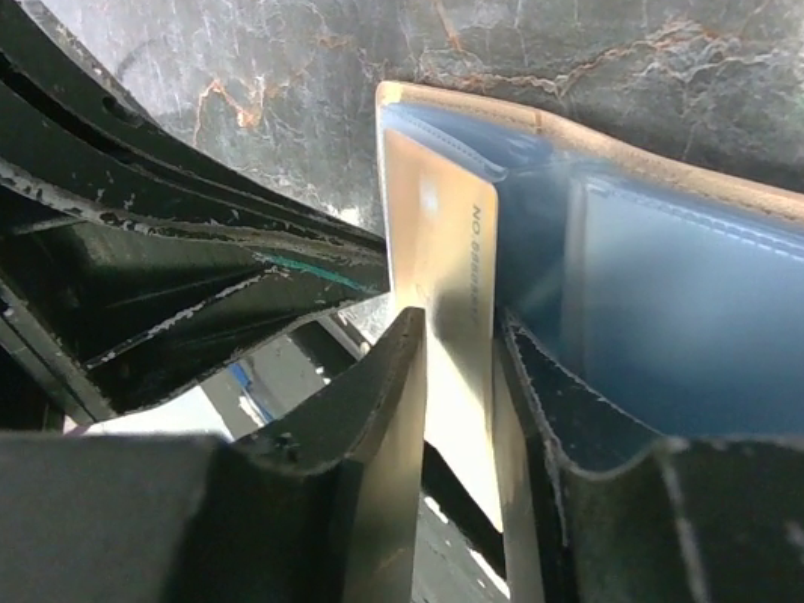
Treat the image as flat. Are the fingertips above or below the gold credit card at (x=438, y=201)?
Below.
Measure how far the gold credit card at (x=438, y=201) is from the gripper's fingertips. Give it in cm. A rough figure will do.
About 3 centimeters.
